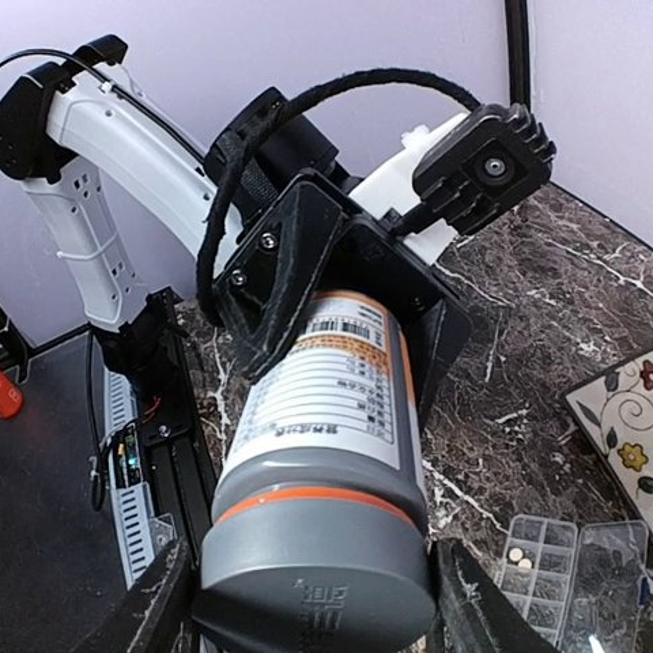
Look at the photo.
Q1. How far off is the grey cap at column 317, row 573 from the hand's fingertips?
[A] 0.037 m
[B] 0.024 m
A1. [B]

